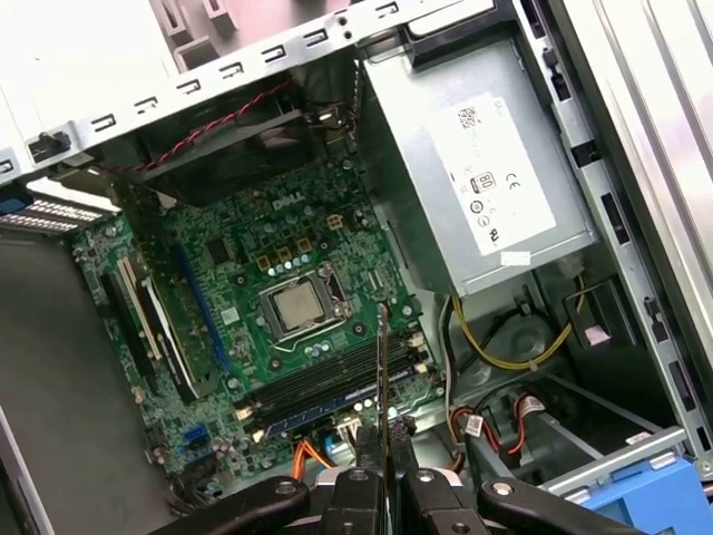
What is the depth value of the motherboard at pixel (301, 322)? Use a full sentence.
The z-distance from the camera to the motherboard at pixel (301, 322) is 36.3 cm.
In three-dimensional space, how far apart are the motherboard at pixel (301, 322) and pixel (243, 79)? Use a full sentence.
The 3D distance between the motherboard at pixel (301, 322) and pixel (243, 79) comes to 20.2 cm.
Report the depth value at pixel (614, 77). Use a full sentence.
The distance between the lens and pixel (614, 77) is 21.1 cm.
Which is nearer to the camera, would you say: pixel (20, 315) or pixel (429, 29)? Use a full sentence.
Between pixel (20, 315) and pixel (429, 29), the one closer to the camera is pixel (429, 29).
Can you tell me which is farther away, pixel (423, 156) or pixel (133, 291)? Use a full sentence.
Between pixel (423, 156) and pixel (133, 291), the greater distance from the camera belongs to pixel (133, 291).
Estimate the camera's range to pixel (353, 439). Use a full sentence.
Seen from the camera, pixel (353, 439) lies at a depth of 33.6 cm.
distance from camera to pixel (243, 79)? Use a full sentence.
Along the camera's viewing axis, pixel (243, 79) is 21.2 cm out.
Checking: how far is pixel (429, 29) from pixel (353, 439)? Use a full sentence.
A straight line from pixel (429, 29) to pixel (353, 439) would be 27.8 cm long.
